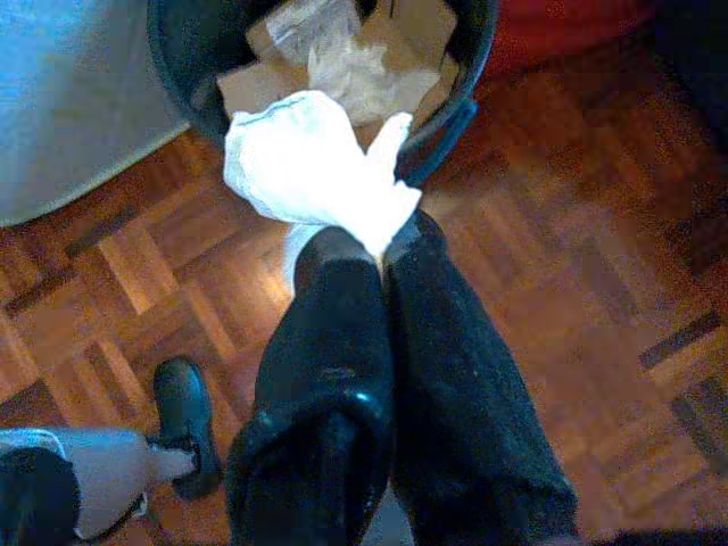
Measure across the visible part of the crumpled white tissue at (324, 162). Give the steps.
Real size ~ 2.6 cm
Edges: (302, 224), (343, 110)
Size in pixels = sqrt((343 - 302)**2 + (224 - 110)**2) = 121 px
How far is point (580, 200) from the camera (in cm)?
66.2
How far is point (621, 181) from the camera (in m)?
0.67
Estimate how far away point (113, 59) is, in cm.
43.7
